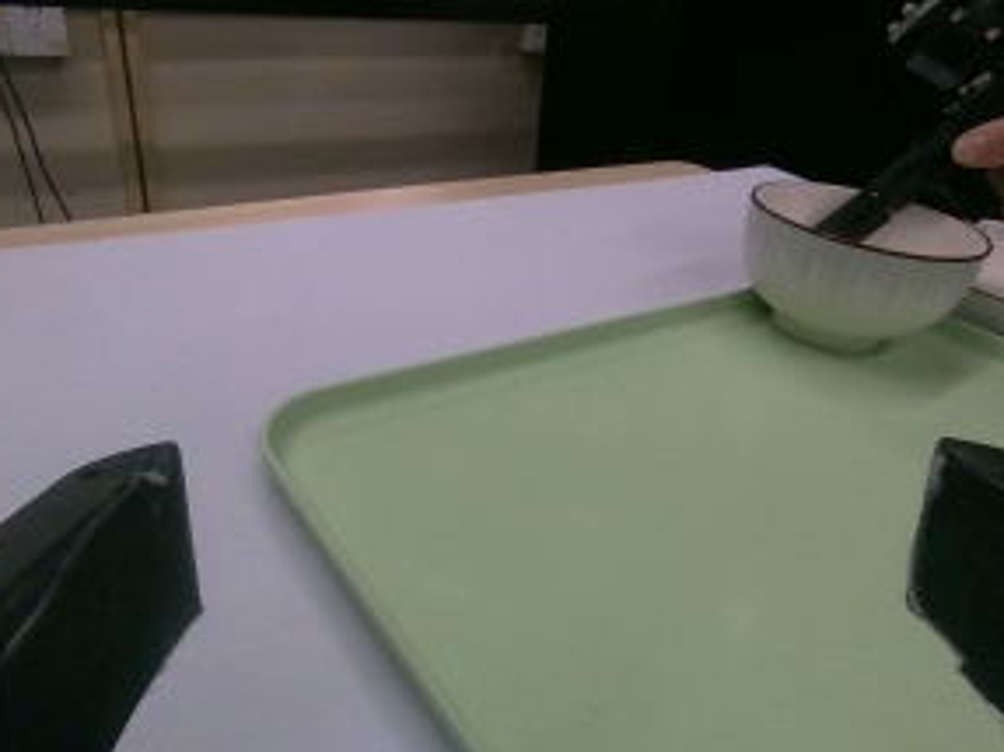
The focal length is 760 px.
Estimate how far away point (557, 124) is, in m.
1.60
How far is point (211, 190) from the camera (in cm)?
153.8
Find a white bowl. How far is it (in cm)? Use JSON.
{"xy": [855, 295], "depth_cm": 35.6}
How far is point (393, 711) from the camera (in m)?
0.20
